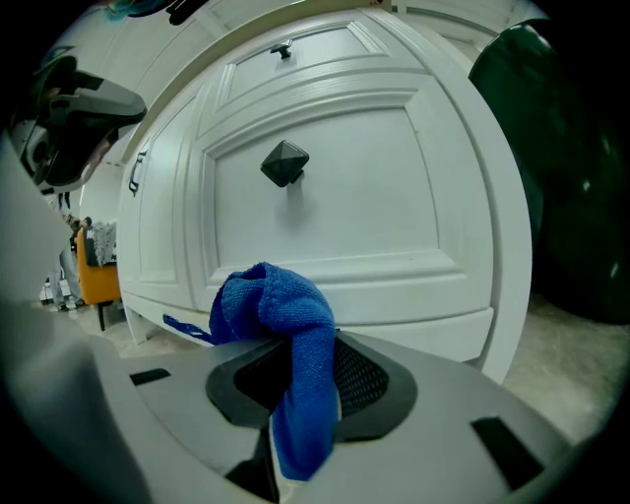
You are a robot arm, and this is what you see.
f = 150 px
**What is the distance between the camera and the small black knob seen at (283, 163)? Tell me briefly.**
Looking through the camera, the small black knob seen at (283, 163) is about 9.0 cm away.

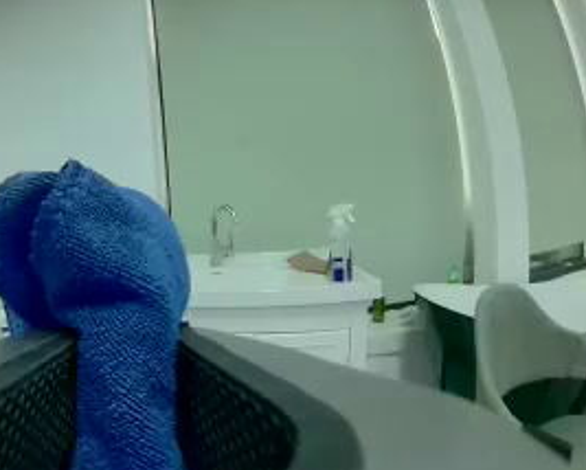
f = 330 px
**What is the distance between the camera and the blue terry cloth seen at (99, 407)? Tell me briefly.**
Looking through the camera, the blue terry cloth seen at (99, 407) is about 8.2 cm away.

